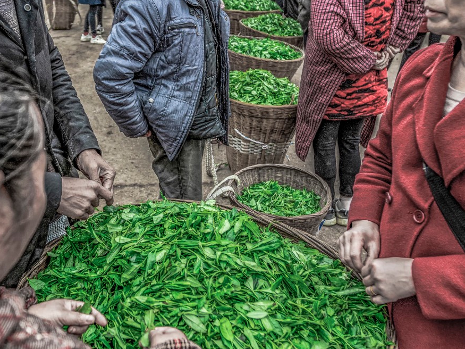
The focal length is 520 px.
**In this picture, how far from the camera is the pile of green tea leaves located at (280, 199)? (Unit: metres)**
2.47 m

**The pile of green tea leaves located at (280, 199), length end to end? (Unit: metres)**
0.39 m

